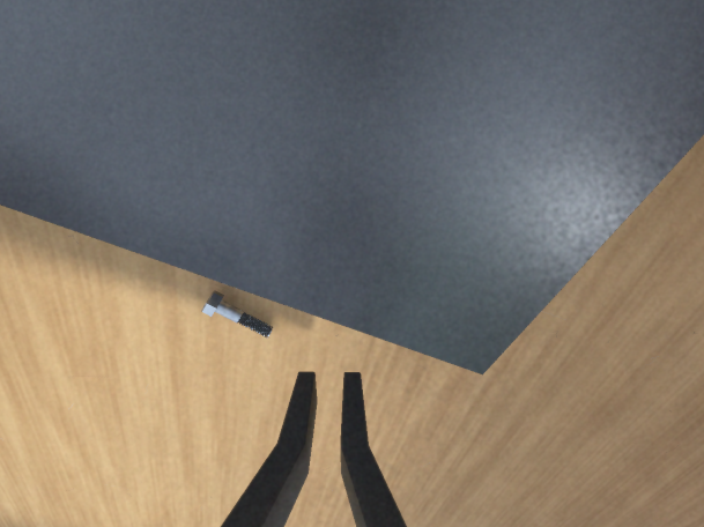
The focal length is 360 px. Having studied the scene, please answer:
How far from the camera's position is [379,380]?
15.0cm

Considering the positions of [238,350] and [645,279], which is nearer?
[645,279]

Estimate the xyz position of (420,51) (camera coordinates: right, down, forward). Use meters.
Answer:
(0.013, -0.042, 0.069)

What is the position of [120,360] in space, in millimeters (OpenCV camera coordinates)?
(-97, 40, 149)

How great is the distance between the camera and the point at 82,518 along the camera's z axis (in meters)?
0.23

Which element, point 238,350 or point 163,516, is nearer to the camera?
point 238,350

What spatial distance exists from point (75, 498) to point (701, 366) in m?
0.33

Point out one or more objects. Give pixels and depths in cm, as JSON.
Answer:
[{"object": "bolt", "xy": [235, 314], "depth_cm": 12.6}]

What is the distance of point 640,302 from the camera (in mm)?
124

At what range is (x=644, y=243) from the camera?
11.2 centimetres

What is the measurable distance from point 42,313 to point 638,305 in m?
0.22

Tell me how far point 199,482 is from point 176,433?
0.04 meters

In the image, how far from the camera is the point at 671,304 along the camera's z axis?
0.12 meters

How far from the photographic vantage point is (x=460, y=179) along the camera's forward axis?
0.270ft

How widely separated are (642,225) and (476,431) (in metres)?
0.11

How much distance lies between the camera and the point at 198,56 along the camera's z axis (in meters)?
0.07

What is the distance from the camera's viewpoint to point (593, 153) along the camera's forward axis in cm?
7.8

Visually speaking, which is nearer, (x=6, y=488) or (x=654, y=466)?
(x=654, y=466)
